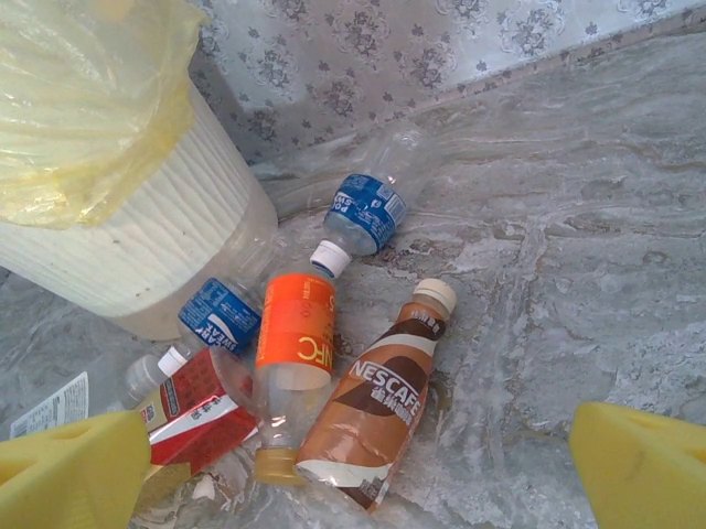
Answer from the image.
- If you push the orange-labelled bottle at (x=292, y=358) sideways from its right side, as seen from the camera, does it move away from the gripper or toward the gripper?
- Away from the gripper
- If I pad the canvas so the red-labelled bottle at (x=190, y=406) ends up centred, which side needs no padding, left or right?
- Right
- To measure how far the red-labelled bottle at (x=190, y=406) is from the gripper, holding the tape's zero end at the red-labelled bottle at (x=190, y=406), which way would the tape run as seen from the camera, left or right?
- Right
